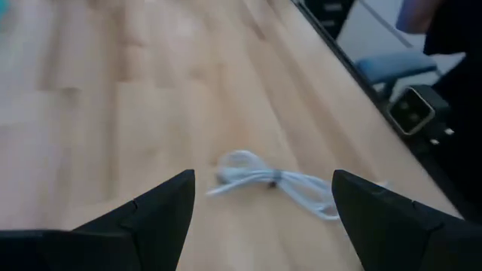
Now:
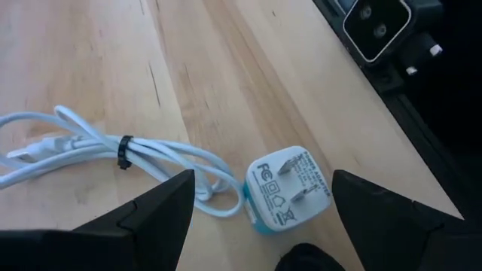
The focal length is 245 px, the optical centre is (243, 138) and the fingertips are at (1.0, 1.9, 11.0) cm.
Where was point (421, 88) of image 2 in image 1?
[442, 152]
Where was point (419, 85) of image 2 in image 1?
[440, 150]
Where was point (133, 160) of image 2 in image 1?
[282, 185]
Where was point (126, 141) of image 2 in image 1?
[279, 173]
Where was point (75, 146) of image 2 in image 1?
[251, 173]
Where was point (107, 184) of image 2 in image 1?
[260, 198]
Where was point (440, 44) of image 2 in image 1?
[451, 128]
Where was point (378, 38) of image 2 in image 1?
[412, 121]
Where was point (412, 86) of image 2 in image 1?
[436, 151]
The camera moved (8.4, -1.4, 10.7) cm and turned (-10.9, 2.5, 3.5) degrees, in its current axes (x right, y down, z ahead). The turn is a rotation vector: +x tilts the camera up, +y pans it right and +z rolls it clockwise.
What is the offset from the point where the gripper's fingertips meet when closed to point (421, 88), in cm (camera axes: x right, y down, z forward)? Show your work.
Match in image 1: (442, 152)
Lens distortion: small
Without the rotation = (442, 152) rotated by (10.9, -2.5, -3.5) degrees = (426, 94)
Parallax in y = 94 - 88 = 6 px, too small to triangulate
Estimated depth ≈ 17.0 cm
Right of the camera ≈ 12.5 cm
Down from the camera ≈ -3.5 cm
Offset = (right, down, depth) - fingertips = (12.5, -3.5, 17.0) - (1.0, 1.9, 11.0) = (11.5, -5.4, 6.0) cm
Between the fingers? no
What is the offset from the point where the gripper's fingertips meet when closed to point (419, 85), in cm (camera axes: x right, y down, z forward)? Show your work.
Match in image 1: (440, 150)
Lens distortion: small
Without the rotation = (440, 150) rotated by (10.9, -2.5, -3.5) degrees = (424, 92)
Parallax in y = 92 - 85 = 7 px, too small to triangulate
Estimated depth ≈ 17.0 cm
Right of the camera ≈ 12.4 cm
Down from the camera ≈ -3.7 cm
Offset = (right, down, depth) - fingertips = (12.4, -3.7, 17.0) - (1.0, 1.9, 11.0) = (11.4, -5.6, 6.0) cm
Between the fingers? no
